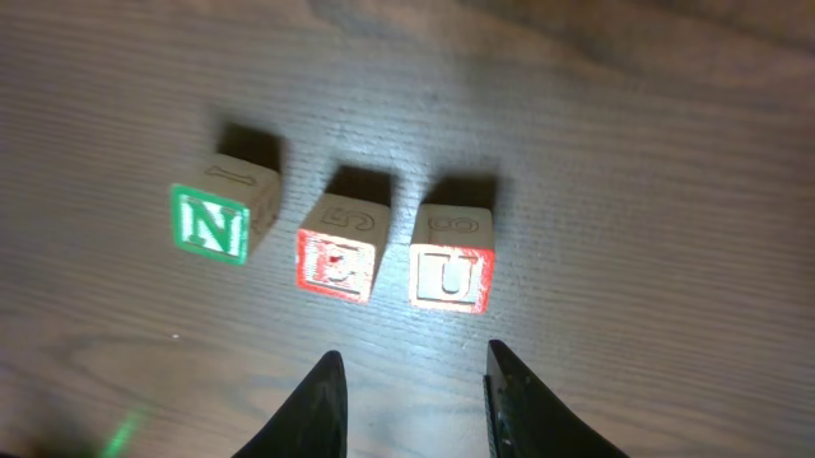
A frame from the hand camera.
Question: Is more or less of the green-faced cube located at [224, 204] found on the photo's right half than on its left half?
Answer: Less.

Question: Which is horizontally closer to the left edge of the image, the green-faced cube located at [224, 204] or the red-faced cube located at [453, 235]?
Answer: The green-faced cube.

